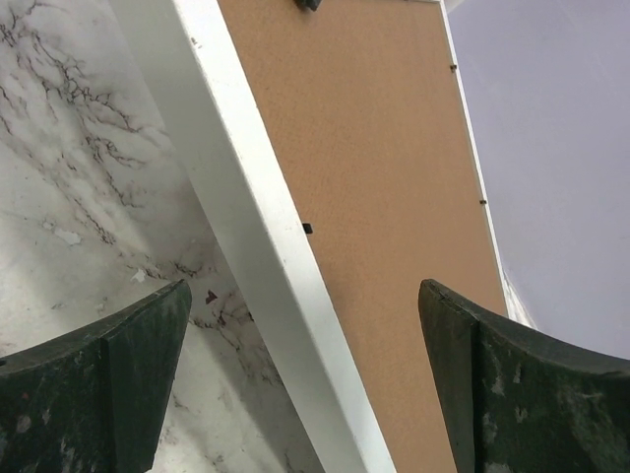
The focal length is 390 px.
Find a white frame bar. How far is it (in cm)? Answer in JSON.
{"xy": [178, 38], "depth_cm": 11.1}
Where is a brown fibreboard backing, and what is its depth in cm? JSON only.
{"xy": [352, 83], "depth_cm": 20.0}
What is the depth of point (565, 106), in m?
0.532
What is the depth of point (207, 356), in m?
0.230
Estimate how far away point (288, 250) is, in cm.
13.3
